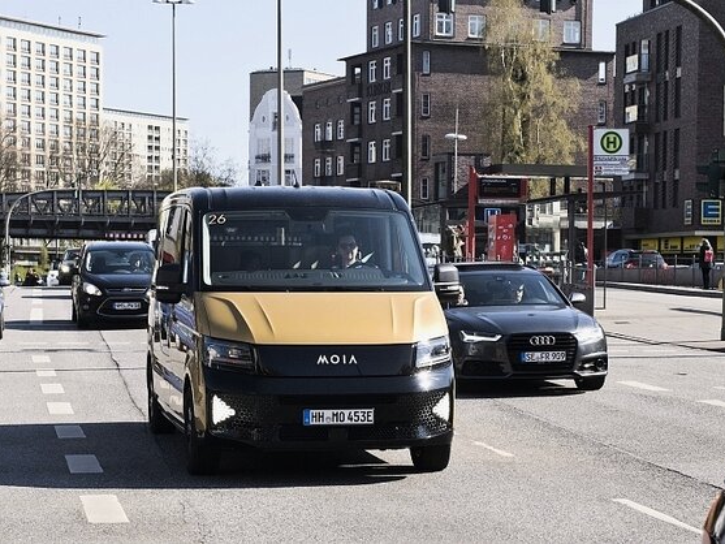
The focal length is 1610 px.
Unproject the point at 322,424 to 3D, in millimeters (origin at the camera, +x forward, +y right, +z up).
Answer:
(9985, -250, -948)

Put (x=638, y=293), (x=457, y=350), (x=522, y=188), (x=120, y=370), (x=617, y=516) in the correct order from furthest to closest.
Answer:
(x=638, y=293) → (x=522, y=188) → (x=120, y=370) → (x=457, y=350) → (x=617, y=516)

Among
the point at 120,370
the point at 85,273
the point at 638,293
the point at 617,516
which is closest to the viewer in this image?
the point at 617,516

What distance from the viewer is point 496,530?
830cm

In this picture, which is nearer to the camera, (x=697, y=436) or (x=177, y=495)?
(x=177, y=495)

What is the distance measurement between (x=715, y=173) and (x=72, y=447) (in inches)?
597

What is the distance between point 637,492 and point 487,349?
7000mm

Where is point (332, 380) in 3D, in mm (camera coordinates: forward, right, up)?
(10024, -186, -676)

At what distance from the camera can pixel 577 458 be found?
11.4 meters

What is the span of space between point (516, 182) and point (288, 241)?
3461 cm

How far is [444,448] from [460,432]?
2.65 metres

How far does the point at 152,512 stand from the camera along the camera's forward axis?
9.01 m

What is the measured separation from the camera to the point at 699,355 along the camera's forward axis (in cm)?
2396

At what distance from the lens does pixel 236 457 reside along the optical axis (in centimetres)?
1171

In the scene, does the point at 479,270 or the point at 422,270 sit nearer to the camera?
the point at 422,270

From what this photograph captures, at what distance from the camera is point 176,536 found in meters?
8.16

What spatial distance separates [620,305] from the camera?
141ft

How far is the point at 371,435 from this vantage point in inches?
395

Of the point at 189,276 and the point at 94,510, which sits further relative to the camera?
the point at 189,276

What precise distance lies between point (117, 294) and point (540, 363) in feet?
50.2

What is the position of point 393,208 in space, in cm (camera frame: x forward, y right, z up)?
(1163, 23, 46)

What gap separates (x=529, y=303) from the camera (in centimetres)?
1820

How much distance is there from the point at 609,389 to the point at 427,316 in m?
7.39
